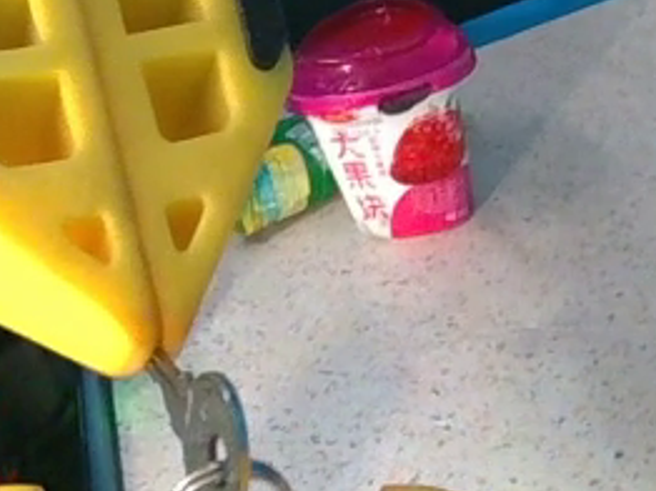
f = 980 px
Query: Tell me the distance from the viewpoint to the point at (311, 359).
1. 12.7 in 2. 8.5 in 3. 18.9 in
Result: 3.
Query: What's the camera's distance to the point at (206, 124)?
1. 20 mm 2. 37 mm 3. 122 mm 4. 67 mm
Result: 3.
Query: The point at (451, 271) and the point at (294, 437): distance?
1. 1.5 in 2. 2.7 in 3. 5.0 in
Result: 3.
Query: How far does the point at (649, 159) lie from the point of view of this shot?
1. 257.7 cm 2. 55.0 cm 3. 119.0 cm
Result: 2.
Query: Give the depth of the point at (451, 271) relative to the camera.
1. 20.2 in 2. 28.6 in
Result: 1.
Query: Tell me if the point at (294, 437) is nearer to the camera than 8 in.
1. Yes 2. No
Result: 2.
